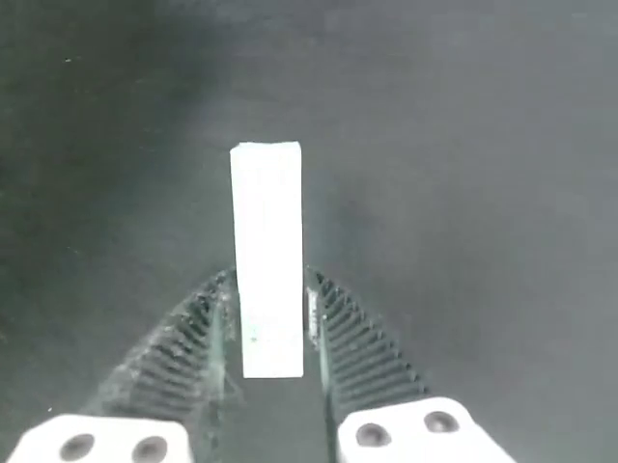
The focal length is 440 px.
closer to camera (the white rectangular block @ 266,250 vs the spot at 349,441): The spot at 349,441.
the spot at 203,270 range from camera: 0.188 meters.
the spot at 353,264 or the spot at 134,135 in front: The spot at 134,135.
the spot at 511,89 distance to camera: 0.212 meters.
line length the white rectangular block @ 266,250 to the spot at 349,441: 0.060 meters.
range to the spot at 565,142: 0.223 meters.
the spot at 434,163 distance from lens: 0.208 meters.
